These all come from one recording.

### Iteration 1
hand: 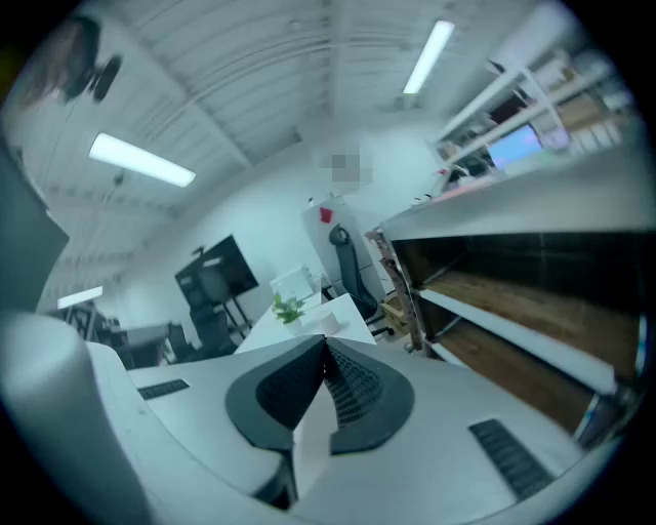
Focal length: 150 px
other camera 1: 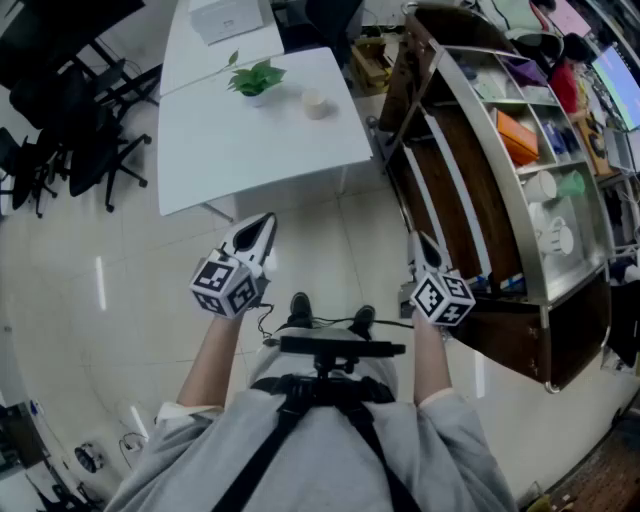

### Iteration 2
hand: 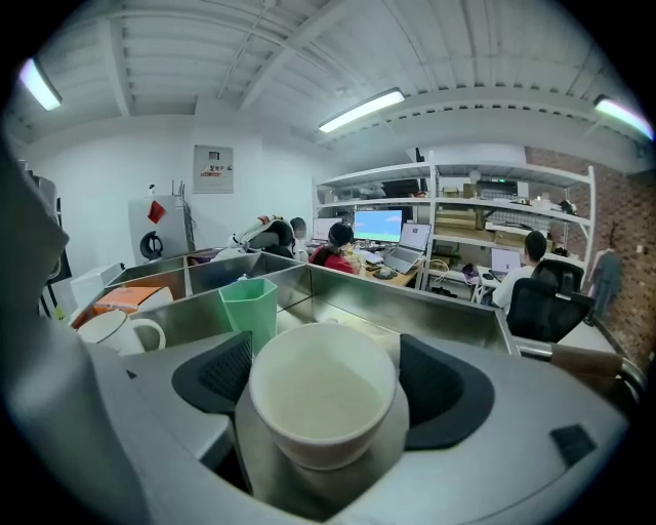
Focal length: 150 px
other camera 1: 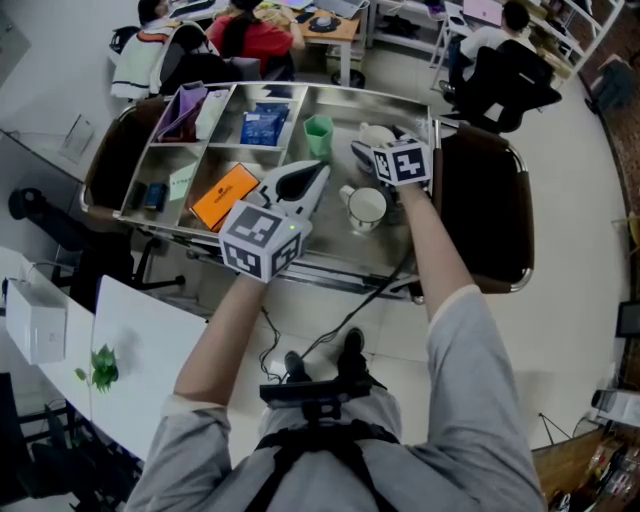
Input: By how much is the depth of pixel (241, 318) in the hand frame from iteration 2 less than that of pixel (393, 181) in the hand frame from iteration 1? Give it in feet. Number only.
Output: 5.7
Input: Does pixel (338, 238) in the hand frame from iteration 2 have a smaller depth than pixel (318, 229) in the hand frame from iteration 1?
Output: yes
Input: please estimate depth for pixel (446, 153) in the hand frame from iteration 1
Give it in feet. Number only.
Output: 6.4
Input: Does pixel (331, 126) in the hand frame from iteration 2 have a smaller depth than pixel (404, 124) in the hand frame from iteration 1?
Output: yes
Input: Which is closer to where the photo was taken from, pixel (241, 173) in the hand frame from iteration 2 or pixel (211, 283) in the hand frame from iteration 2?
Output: pixel (211, 283) in the hand frame from iteration 2
